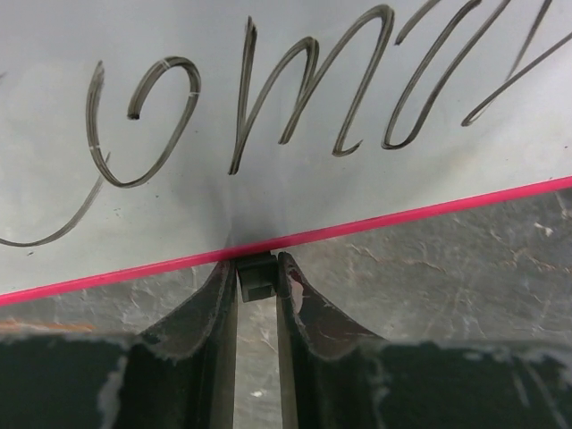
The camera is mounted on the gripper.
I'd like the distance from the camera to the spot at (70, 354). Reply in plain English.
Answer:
That's 3.2 cm.
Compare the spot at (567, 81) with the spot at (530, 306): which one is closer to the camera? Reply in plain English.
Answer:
The spot at (567, 81).
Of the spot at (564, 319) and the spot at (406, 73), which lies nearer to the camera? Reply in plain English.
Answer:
The spot at (406, 73) is closest.
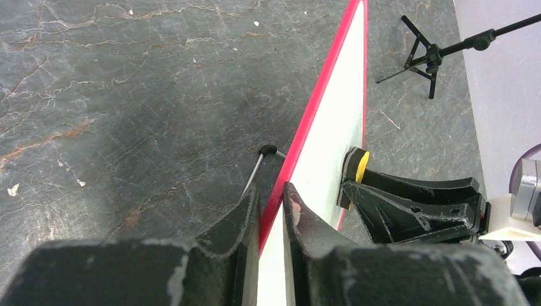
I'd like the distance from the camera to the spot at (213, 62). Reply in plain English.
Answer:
That's 34.1 cm.
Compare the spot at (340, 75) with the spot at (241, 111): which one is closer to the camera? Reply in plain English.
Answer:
The spot at (340, 75).
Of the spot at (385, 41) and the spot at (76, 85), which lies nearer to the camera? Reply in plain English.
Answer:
The spot at (76, 85) is closest.
